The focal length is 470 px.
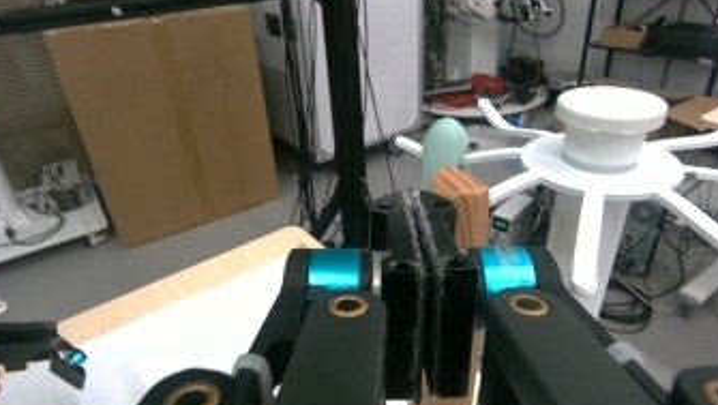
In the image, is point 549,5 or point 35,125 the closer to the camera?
point 35,125

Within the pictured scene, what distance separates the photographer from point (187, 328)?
66.3cm

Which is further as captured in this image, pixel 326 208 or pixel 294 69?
pixel 326 208

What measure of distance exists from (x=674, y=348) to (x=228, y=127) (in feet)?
5.962

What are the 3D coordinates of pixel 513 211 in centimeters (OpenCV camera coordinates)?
(59.6, 3.4, 179.5)

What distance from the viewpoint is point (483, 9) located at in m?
2.689

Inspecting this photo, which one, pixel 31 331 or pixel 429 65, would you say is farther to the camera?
pixel 429 65

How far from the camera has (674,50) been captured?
8.239 feet

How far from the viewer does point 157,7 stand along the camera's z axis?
1.130m

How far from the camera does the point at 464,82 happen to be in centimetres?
303.4

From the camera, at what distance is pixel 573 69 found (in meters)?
3.190

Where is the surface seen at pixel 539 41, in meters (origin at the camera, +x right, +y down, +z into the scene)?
(1.275, -1.137, 3.309)

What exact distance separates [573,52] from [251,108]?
2292 mm

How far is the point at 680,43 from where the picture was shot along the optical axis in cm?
247.7

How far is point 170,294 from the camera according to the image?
2.454 feet

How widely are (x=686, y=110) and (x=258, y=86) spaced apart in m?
2.057

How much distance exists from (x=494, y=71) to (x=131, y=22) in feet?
7.434
